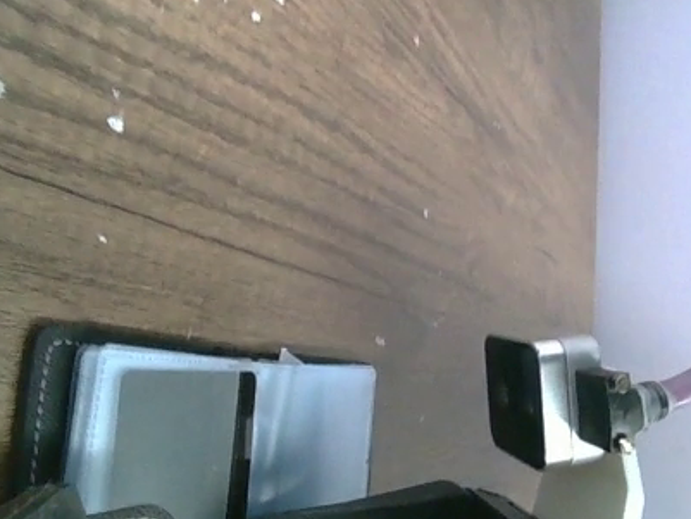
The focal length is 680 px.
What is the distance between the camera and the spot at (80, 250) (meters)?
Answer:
0.169 meters
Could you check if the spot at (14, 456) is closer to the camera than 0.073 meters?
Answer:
no
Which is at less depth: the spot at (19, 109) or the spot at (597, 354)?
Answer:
the spot at (19, 109)
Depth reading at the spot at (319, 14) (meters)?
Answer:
0.263 meters
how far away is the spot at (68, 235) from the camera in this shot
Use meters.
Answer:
0.166 meters
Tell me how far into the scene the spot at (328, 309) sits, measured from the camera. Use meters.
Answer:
0.264 meters
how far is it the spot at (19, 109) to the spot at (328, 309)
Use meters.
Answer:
0.137 meters
